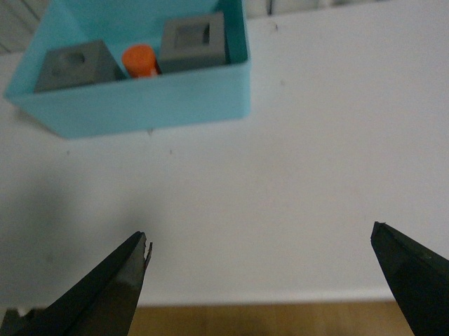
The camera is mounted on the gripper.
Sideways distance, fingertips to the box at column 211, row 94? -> Left 26 millimetres.
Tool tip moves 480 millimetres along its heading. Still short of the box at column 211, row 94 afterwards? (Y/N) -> N.
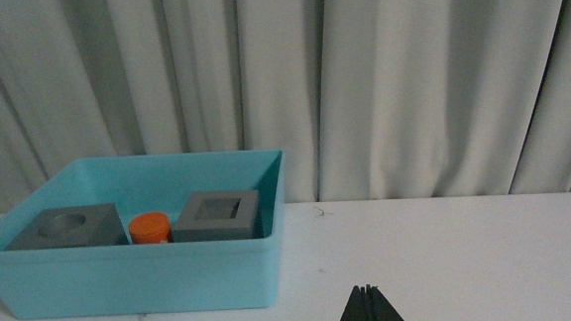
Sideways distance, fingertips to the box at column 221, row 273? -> Left 109 millimetres.
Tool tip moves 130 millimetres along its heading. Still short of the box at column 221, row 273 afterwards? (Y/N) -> Y.
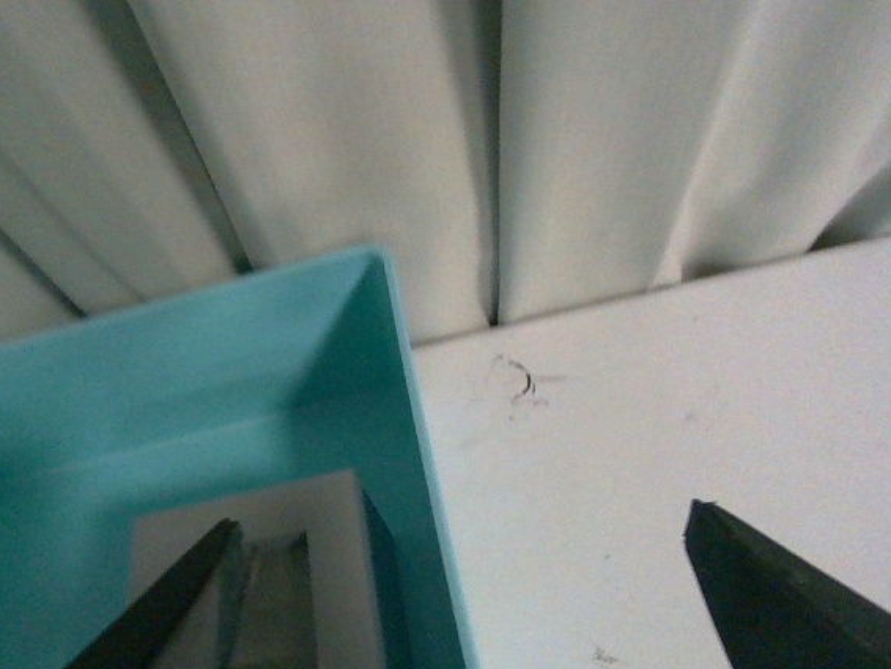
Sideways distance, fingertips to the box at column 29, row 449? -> Left 209 millimetres.
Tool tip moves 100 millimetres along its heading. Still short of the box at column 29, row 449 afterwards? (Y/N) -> Y.
